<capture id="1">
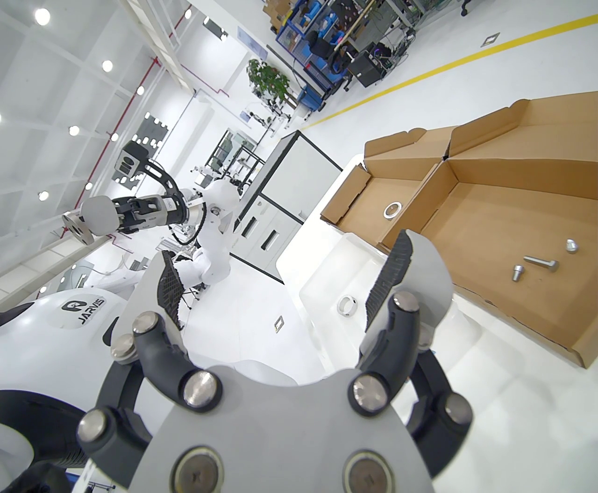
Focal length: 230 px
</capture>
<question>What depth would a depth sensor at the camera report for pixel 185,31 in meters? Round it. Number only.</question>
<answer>4.6</answer>
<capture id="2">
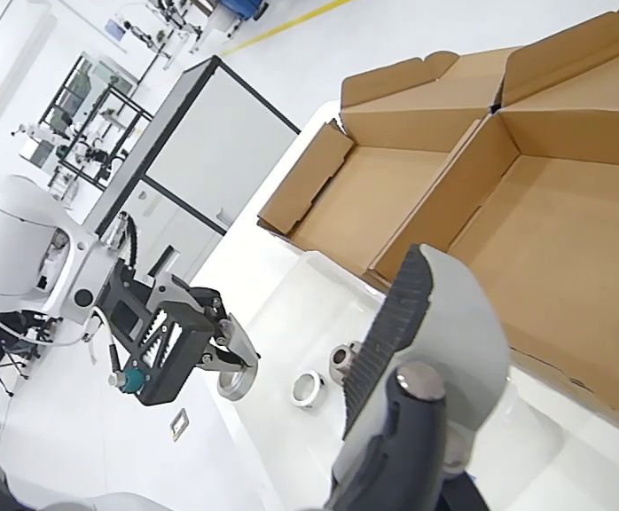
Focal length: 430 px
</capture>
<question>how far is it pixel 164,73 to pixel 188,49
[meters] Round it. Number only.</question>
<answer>0.4</answer>
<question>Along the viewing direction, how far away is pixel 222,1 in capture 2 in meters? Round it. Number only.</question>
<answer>5.2</answer>
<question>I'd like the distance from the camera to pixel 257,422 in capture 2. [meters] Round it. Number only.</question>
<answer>0.5</answer>
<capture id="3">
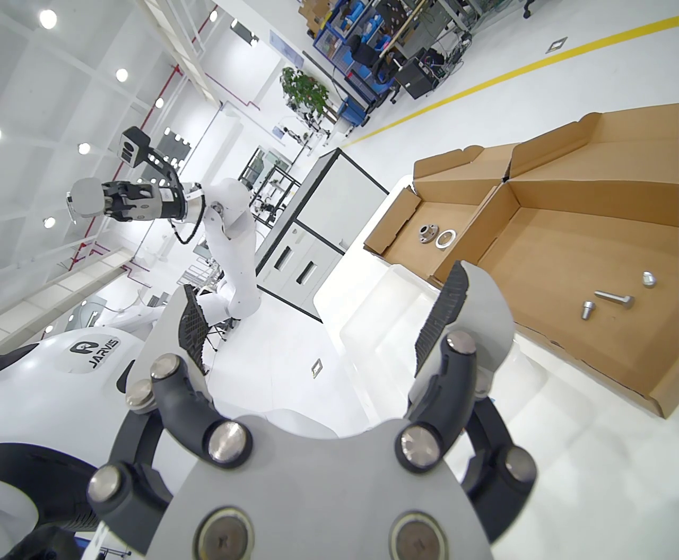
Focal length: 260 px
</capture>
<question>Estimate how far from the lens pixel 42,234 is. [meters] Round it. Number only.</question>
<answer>4.0</answer>
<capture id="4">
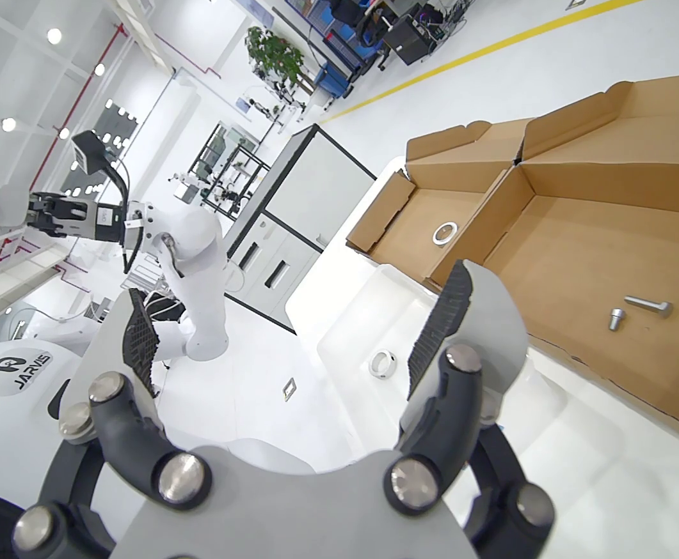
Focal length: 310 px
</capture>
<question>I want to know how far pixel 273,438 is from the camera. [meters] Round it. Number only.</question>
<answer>2.0</answer>
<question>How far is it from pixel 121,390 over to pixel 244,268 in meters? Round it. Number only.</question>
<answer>1.1</answer>
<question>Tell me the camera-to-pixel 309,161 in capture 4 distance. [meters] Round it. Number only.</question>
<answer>1.1</answer>
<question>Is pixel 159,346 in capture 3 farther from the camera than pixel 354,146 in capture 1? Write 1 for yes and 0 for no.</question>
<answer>0</answer>
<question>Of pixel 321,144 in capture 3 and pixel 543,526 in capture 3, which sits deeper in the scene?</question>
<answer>pixel 321,144 in capture 3</answer>
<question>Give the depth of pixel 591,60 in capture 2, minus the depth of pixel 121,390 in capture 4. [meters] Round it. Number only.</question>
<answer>0.5</answer>
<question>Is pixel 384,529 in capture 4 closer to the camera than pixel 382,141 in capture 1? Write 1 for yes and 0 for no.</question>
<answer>1</answer>
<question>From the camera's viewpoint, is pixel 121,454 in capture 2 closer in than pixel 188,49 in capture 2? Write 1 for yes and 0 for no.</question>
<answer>1</answer>
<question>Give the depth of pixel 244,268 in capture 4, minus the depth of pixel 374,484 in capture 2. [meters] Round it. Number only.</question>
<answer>1.1</answer>
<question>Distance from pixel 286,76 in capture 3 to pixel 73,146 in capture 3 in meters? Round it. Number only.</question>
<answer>3.8</answer>
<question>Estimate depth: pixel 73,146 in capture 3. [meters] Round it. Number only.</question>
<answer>3.6</answer>
